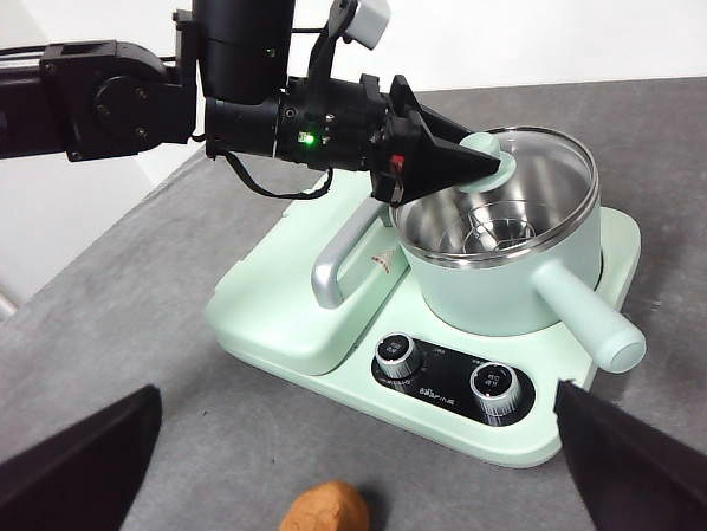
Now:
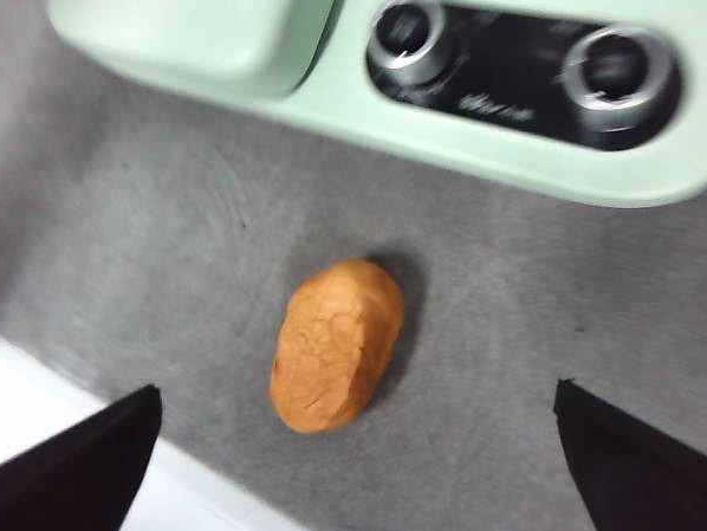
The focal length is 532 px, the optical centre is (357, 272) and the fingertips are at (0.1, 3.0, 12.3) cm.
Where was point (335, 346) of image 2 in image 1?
out of view
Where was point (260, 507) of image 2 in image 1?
out of view
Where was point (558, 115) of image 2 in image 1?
[470, 405]
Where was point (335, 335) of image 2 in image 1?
[318, 525]
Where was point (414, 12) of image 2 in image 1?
[400, 340]
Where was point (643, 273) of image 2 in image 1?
[526, 521]
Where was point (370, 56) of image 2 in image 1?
[376, 359]
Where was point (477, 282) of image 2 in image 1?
[421, 517]
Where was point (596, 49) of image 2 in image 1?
[485, 370]
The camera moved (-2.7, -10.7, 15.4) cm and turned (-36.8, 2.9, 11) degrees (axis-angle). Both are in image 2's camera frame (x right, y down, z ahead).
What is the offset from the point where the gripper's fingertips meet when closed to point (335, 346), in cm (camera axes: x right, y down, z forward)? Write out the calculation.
Same point in image 1: out of view, so can't triangulate
Depth ≈ 25.1 cm
Right of the camera = (x - centre x) × depth / focal length = (335 - 357) × 25.1 / 532 = -1.0 cm
Down from the camera = (y - centre y) × depth / focal length = (346 - 272) × 25.1 / 532 = 3.5 cm
Offset = (right, down, depth) - fingertips = (-1.0, 3.5, 25.1) - (0.1, 3.0, 12.3) = (-1.1, 0.5, 12.8) cm
Would the fingertips close on that exact spot? no
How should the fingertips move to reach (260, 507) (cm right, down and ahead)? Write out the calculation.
Same point in image 1: out of view, so can't triangulate
Depth ≈ 30.4 cm
Right of the camera = (x - centre x) × depth / focal length = (260 - 357) × 30.4 / 532 = -5.5 cm
Down from the camera = (y - centre y) × depth / focal length = (507 - 272) × 30.4 / 532 = 13.4 cm
Offset = (right, down, depth) - fingertips = (-5.5, 13.4, 30.4) - (0.1, 3.0, 12.3) = (-5.6, 10.4, 18.1) cm
Would the fingertips close on that exact spot? no
